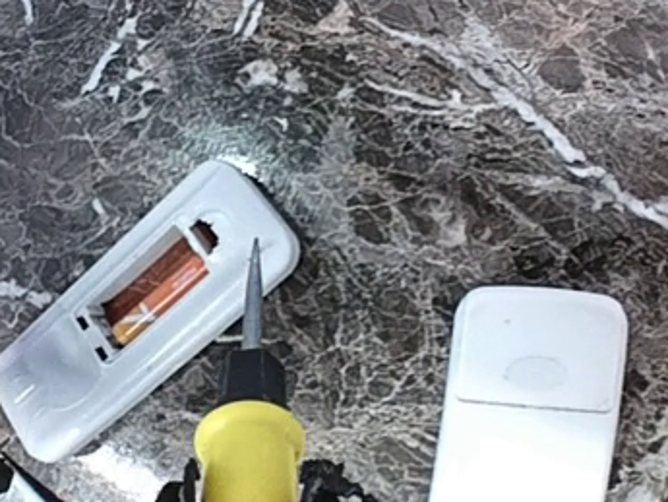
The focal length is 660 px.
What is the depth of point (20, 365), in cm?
23.5
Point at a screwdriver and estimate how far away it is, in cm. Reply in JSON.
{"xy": [248, 444], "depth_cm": 9.8}
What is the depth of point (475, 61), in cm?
22.0
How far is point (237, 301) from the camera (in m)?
0.21
